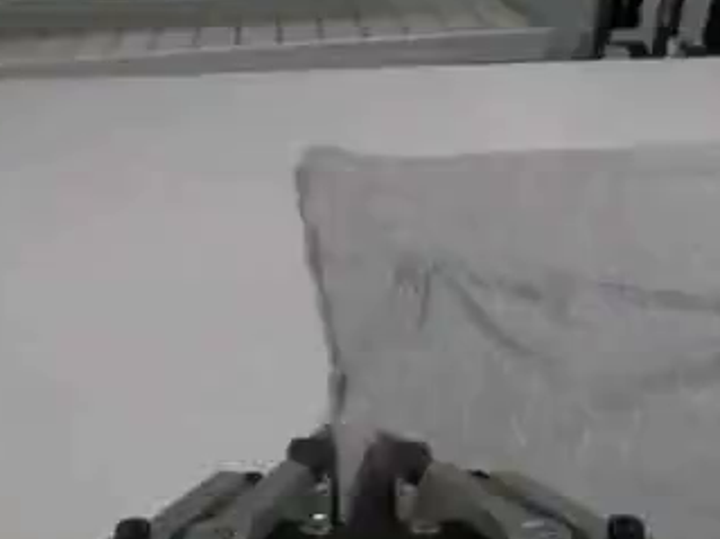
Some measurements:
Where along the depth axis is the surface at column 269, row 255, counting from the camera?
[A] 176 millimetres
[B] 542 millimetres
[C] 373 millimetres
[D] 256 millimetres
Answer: C
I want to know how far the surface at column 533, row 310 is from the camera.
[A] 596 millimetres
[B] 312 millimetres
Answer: B
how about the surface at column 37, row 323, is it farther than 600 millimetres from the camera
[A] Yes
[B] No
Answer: B
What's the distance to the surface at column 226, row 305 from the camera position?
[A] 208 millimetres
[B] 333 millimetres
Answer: B
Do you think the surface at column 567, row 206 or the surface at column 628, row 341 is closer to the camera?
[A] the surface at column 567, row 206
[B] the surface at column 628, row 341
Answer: B
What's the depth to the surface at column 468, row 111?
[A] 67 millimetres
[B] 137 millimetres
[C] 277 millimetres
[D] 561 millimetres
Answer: D
